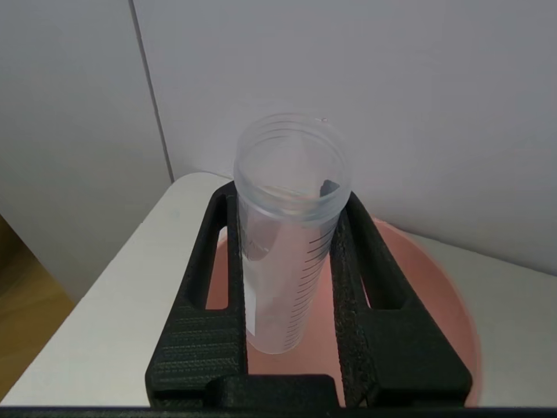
Point (x=495, y=209) or point (x=120, y=115), which one's closer? Tell me briefly.
Going with point (x=495, y=209).

If I drew a straight line from point (x=495, y=209) to point (x=511, y=151), how long would it be? Tell me briefly.
It comes to 53 mm.

How far into the scene is point (x=511, y=151), counting from the camera? Tell me briefly.
The depth is 249 mm.

Tell me the distance from the camera to point (x=104, y=28). Tell me briefly.
Roughly 271 mm.

Which is farther out, point (x=132, y=74) or point (x=118, y=359)? Tell me briefly.
Point (x=132, y=74) lies farther out.

Depth of point (x=149, y=229) from the viewer? Tell me briefly.
324 mm, roughly.

Length of the straight line joining point (x=118, y=359) and point (x=132, y=74)? Tell me briefly.
I get 220 mm.

